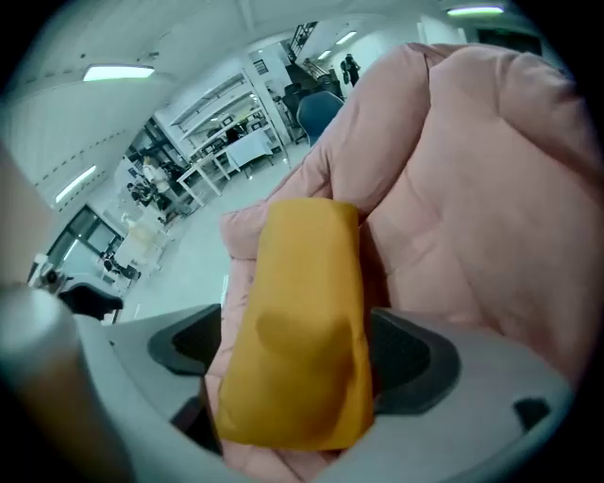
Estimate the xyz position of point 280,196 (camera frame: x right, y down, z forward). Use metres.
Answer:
(-0.035, -0.113, 0.352)

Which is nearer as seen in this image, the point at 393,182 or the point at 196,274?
the point at 393,182

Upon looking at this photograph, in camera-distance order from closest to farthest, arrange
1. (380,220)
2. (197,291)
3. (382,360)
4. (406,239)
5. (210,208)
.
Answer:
(382,360) → (406,239) → (380,220) → (197,291) → (210,208)

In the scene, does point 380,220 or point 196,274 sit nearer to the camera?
point 380,220

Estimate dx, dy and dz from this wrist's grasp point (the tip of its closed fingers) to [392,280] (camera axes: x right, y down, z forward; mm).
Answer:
(157, 8, 83)

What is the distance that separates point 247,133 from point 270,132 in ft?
1.626

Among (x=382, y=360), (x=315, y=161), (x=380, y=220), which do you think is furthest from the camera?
(x=315, y=161)

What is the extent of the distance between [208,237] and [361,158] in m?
2.118

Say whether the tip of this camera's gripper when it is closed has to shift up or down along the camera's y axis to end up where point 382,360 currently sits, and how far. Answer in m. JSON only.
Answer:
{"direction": "down", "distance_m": 0.028}

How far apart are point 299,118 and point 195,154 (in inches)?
111.15

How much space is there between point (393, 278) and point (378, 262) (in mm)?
41

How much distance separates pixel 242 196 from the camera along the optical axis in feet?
6.929

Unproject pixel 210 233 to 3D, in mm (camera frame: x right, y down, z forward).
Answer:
(-1201, -106, 1868)

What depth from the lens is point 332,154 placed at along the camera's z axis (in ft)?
0.798

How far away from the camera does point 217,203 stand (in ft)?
7.843

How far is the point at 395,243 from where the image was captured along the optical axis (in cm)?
19.0

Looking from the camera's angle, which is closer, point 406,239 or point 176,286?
point 406,239

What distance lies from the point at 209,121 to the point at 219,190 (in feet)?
5.140

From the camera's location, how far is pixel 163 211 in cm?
299.0

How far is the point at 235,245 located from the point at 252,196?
1703 mm

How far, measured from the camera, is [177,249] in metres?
2.061

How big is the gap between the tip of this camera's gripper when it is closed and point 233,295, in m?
0.427

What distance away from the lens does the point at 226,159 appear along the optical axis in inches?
115.82

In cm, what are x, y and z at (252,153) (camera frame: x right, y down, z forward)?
(-73.2, -152.4, 218.7)

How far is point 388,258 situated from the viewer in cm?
20.3

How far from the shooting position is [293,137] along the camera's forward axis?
273.1cm

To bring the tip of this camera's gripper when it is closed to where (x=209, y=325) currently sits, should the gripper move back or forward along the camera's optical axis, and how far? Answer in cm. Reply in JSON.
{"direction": "back", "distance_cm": 2.9}
